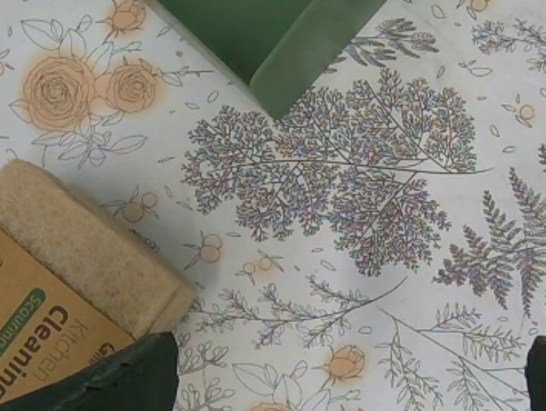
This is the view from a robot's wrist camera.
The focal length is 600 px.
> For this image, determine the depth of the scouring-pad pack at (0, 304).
From the viewpoint of this photo, the scouring-pad pack at (0, 304) is 28.4 cm away.
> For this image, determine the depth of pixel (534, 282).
From the viewpoint of this photo, pixel (534, 282) is 29.2 cm away.
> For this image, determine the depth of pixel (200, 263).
From the viewpoint of this photo, pixel (200, 263) is 32.5 cm away.
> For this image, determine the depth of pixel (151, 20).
From the viewpoint of this photo, pixel (151, 20) is 34.6 cm away.
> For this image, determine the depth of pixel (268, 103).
From the viewpoint of this photo, pixel (268, 103) is 29.7 cm away.
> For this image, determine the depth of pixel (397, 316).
From the viewpoint of this photo, pixel (397, 316) is 30.3 cm away.
